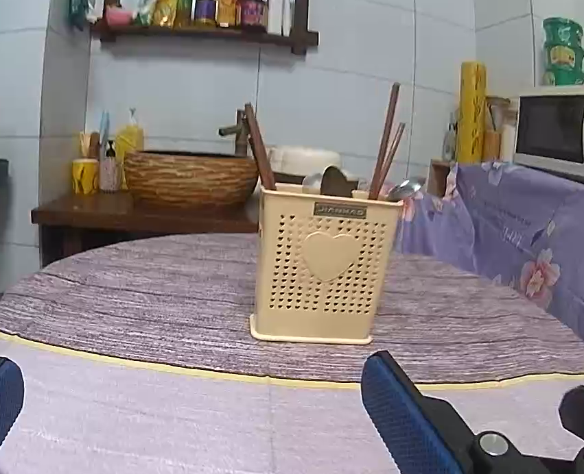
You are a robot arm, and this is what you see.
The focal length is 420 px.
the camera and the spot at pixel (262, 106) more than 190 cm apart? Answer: No
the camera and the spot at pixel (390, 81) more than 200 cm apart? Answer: No
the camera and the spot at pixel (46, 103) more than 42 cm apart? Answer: Yes
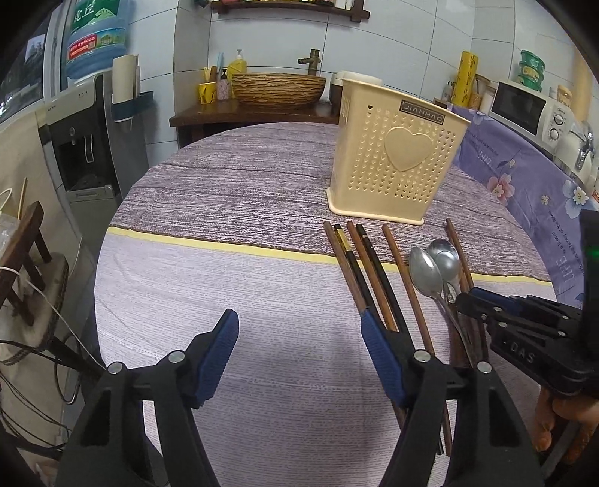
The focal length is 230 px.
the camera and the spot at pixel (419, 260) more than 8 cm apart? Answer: Yes
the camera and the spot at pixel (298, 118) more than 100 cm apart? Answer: No
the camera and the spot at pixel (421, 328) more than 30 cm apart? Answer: No
